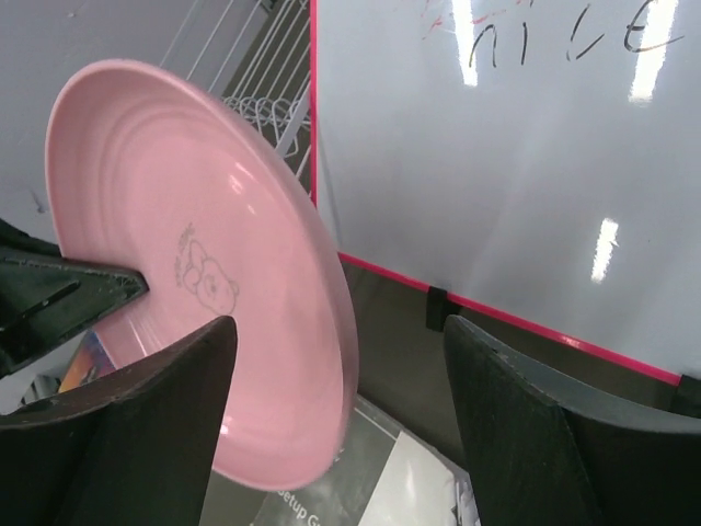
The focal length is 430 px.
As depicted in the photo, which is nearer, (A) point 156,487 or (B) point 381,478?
(A) point 156,487

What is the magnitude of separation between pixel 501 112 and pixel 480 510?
200mm

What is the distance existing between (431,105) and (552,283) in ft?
0.422

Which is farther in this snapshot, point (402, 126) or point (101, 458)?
point (402, 126)

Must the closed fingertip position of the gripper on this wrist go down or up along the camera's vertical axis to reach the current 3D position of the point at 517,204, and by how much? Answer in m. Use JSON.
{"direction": "up", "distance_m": 0.056}

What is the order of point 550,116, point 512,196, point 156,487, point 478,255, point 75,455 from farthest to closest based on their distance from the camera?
point 478,255, point 512,196, point 550,116, point 156,487, point 75,455

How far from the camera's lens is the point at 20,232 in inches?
10.14

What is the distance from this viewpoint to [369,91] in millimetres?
294

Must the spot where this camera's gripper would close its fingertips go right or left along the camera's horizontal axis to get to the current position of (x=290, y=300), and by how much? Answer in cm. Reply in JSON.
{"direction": "left", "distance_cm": 2.2}

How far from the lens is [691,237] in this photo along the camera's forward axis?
191 mm

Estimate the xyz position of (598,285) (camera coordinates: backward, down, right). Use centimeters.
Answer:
(-22.4, 1.0, 13.1)

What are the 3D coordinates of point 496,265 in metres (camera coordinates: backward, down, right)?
(-0.262, -0.001, 0.089)

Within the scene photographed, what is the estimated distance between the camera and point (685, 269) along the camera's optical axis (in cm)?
19.6

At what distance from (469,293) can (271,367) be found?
0.462ft

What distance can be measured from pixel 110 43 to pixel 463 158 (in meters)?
0.587

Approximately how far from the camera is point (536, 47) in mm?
215

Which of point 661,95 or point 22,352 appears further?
point 22,352

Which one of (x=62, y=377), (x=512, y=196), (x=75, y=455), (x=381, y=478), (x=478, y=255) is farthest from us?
(x=62, y=377)

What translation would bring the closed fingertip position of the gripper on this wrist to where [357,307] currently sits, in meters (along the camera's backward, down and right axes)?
(-0.222, 0.015, 0.010)

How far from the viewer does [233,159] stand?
6.96 inches

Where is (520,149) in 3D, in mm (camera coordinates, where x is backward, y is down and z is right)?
(-233, -64, 93)

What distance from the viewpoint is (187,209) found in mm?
201

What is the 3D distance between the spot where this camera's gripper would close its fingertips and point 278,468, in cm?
9.2

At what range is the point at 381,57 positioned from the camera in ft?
0.919

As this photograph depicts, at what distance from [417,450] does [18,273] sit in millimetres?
263

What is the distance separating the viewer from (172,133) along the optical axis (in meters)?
0.188

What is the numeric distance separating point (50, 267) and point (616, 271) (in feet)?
0.981
